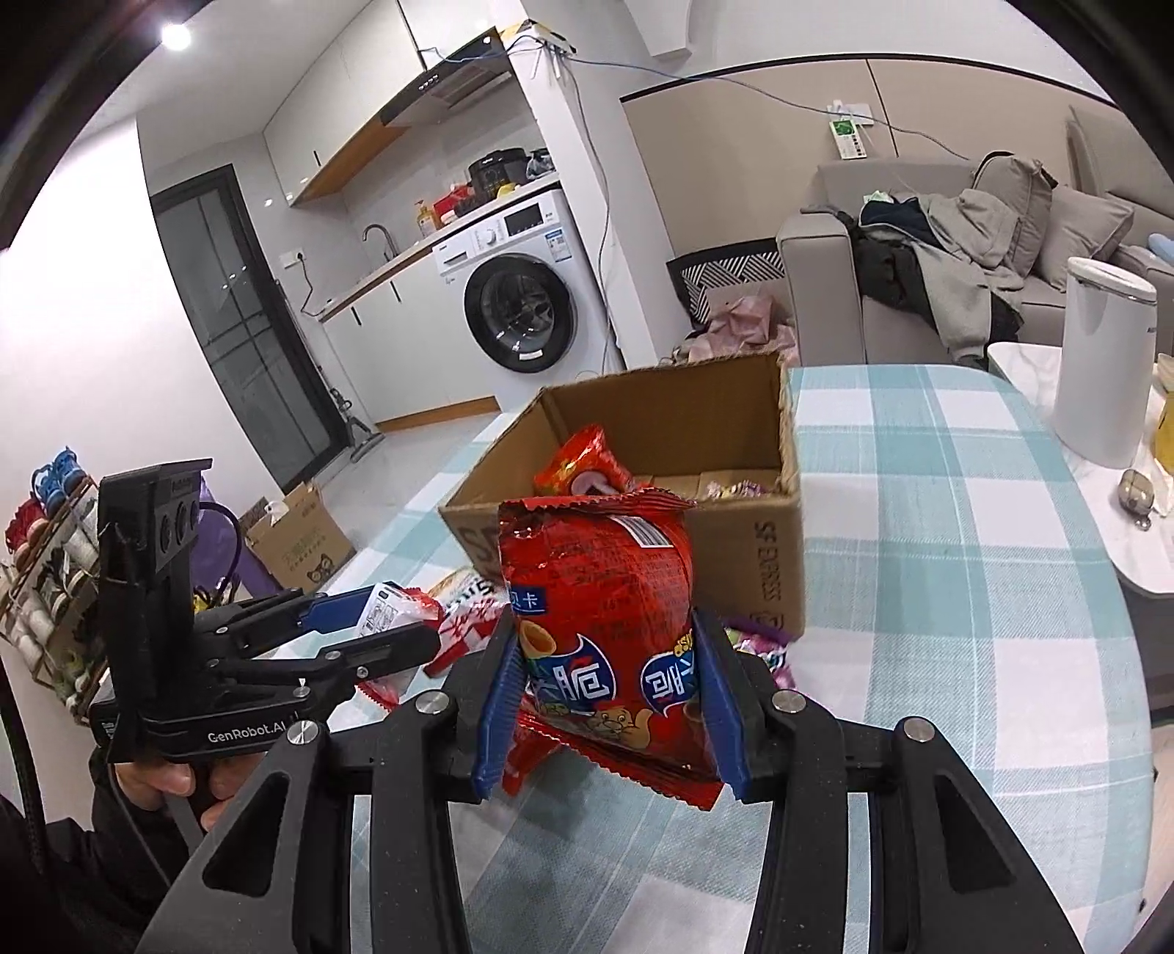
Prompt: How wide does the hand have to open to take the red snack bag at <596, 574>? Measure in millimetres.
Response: 42 millimetres

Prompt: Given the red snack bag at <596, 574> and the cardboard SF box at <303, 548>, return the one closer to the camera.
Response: the red snack bag

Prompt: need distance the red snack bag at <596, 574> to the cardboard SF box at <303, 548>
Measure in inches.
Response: 59.3 inches

